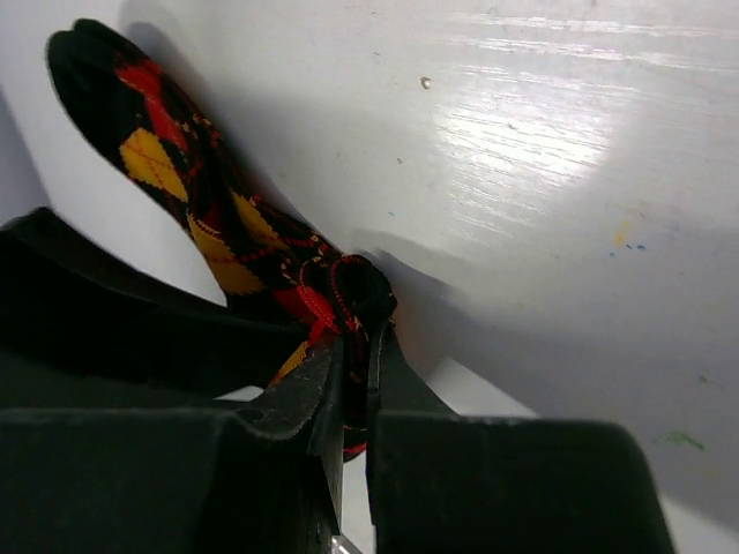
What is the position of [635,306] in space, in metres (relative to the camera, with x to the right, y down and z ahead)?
(0.055, 0.007, 0.097)

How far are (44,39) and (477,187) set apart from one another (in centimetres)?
32.1

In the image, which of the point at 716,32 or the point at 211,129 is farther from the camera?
the point at 211,129

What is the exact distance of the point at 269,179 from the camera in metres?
0.17

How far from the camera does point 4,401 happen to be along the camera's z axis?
124 millimetres

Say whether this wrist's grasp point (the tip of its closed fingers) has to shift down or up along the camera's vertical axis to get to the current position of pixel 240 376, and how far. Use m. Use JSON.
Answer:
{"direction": "down", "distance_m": 0.023}

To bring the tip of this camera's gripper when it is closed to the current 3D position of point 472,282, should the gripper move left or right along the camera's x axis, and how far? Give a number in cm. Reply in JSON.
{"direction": "right", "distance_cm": 3.1}

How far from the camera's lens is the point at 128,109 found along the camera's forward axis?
0.608ft

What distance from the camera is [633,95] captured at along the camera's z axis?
0.265 ft

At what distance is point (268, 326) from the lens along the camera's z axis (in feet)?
0.57

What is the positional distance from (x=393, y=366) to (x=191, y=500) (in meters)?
0.07

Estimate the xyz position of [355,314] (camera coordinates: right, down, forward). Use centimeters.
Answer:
(-0.7, 1.2, 13.5)

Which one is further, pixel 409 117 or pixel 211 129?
pixel 211 129

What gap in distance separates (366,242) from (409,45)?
0.06 m

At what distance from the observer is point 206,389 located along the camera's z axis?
0.19m

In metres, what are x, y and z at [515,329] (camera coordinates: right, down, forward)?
(0.037, 0.015, 0.123)

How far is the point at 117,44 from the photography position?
181 mm

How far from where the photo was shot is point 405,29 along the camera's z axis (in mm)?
107

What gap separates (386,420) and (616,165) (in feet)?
0.25

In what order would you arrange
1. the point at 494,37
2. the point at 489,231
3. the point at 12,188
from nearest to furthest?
the point at 494,37 < the point at 489,231 < the point at 12,188

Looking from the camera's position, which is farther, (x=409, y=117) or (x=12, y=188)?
(x=12, y=188)

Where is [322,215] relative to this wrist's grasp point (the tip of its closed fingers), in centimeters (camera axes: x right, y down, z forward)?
(-1.5, -3.9, 1.2)

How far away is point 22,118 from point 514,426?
0.54 meters

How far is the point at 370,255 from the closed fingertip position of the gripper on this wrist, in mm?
25

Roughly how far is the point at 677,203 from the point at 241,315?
5.76 inches

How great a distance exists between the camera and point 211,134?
17.5 cm

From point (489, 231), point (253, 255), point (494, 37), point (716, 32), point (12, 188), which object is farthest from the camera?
point (12, 188)
